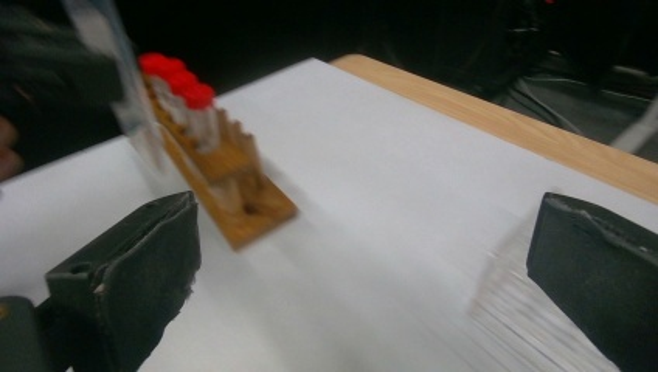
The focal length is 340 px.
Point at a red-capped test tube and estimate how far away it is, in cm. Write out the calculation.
Location: (199, 92)
Edges: (197, 84), (207, 151)
Apparent size = sqrt((207 - 197)^2 + (151 - 84)^2) = 68 px
Actual size ≈ 5.1 cm
Depth = focal length * actual size / apparent size = 340 * 5.1 / 68 = 25.5 cm
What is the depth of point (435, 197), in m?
0.324
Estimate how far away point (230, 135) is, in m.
0.314
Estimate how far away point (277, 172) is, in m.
0.370
